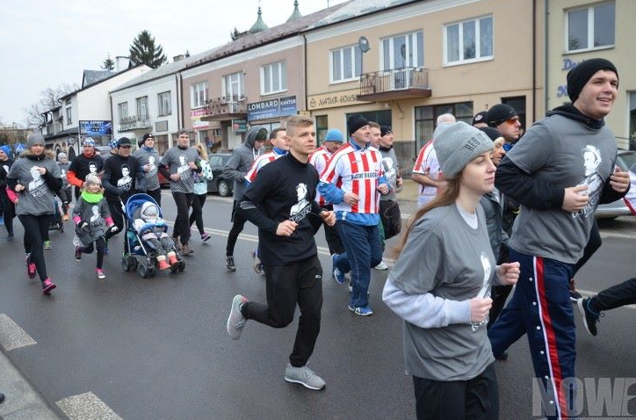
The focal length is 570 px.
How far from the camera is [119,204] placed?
9594 millimetres

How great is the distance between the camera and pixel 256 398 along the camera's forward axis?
3.98 meters

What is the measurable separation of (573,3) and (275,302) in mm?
18687

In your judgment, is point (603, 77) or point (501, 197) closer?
point (603, 77)

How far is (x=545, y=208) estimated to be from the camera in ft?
10.5

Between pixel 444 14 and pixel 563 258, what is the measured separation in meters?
20.9

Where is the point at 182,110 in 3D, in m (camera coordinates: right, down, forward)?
(-9.52, -6.99, 39.94)

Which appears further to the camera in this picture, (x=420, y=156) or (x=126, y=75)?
(x=126, y=75)

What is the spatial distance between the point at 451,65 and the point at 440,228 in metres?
21.2

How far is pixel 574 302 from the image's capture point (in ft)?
19.0

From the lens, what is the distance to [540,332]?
315 cm

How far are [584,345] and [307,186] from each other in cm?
261

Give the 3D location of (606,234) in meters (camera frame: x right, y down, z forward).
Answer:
(5.22, 0.44, 10.47)

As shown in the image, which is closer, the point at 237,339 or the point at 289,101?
the point at 237,339

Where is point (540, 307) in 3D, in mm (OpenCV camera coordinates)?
(1220, 532, 3163)

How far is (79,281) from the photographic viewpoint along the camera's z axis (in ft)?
25.7

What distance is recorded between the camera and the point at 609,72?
10.4ft

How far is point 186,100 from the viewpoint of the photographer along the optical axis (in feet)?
129

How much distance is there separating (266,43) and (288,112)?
14.4 feet

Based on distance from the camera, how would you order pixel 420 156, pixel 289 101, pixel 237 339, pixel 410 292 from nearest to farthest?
pixel 410 292
pixel 237 339
pixel 420 156
pixel 289 101

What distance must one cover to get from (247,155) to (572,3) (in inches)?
600

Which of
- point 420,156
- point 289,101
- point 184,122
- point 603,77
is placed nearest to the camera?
point 603,77

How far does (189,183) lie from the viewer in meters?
9.53
